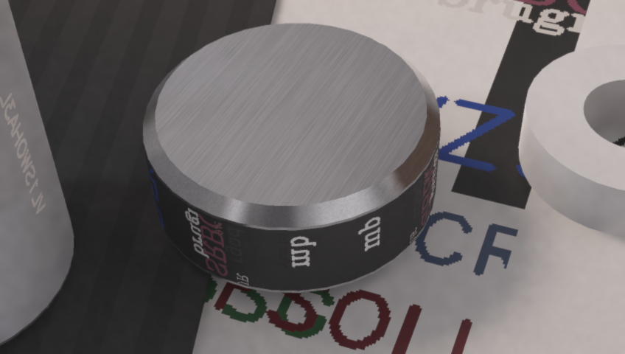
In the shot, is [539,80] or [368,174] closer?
[368,174]

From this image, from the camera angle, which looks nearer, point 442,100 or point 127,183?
point 127,183

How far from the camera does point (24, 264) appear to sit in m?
0.27

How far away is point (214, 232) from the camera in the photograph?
28.2 cm

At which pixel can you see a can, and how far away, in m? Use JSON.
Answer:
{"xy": [292, 156], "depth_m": 0.286}

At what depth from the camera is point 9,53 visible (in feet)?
0.81

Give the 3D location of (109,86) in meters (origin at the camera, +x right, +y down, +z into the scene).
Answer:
(-0.069, -0.031, 0.362)

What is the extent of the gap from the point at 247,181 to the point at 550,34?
5.99 inches

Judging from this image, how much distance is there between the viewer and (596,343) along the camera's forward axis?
286 millimetres

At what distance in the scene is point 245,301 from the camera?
0.981 feet

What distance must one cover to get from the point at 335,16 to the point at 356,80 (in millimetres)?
89

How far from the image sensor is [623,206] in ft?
1.00

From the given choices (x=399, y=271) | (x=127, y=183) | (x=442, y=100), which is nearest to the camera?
(x=399, y=271)

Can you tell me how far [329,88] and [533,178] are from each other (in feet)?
0.23

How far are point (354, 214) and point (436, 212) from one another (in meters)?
0.05

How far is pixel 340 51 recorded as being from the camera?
317 mm

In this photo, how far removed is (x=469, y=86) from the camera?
36.1 cm

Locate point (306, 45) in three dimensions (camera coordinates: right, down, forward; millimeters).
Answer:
(-2, -40, 319)
